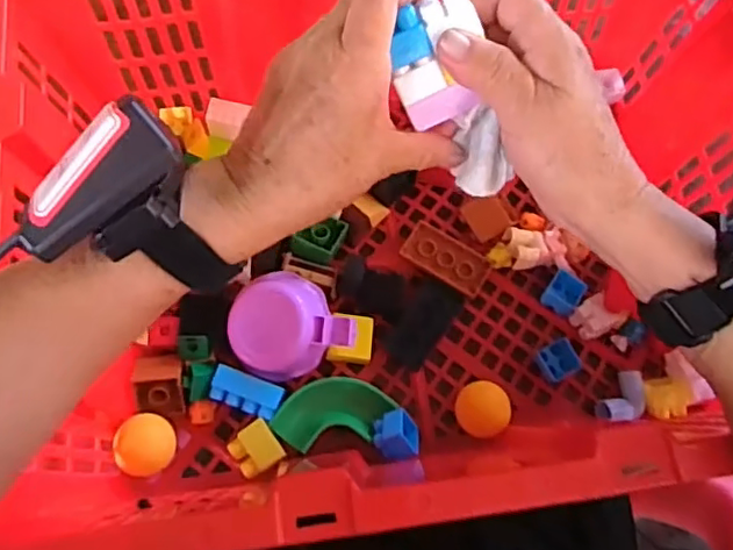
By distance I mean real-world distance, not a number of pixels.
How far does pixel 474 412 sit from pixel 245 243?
0.226 m

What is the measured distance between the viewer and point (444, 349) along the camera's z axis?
1.624ft

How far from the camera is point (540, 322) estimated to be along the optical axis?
1.661 feet

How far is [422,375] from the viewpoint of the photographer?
1.609 feet

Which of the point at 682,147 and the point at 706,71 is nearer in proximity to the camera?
the point at 706,71

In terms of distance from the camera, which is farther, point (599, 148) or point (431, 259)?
point (431, 259)

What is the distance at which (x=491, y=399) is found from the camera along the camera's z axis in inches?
18.18

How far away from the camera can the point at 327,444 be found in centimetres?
46.3

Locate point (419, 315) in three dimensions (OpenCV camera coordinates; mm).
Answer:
(38, 28, 490)

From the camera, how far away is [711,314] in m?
0.295

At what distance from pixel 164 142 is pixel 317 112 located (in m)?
0.067

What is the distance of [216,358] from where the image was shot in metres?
0.478

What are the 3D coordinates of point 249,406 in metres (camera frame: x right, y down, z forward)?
(-0.078, 0.086, 0.461)

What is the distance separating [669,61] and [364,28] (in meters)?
0.296

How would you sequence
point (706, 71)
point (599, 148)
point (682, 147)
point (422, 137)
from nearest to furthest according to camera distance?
1. point (599, 148)
2. point (422, 137)
3. point (706, 71)
4. point (682, 147)

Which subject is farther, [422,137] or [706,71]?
[706,71]

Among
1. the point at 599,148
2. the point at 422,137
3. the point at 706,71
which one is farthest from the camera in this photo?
the point at 706,71

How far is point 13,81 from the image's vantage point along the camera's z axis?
38.5cm

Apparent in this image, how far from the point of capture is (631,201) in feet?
0.967

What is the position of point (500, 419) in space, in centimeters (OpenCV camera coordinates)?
(8.8, 9.4, 45.9)

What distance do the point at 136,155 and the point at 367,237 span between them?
26.9cm

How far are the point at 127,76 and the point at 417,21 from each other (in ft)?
0.885

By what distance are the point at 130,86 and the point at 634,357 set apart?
0.411 m
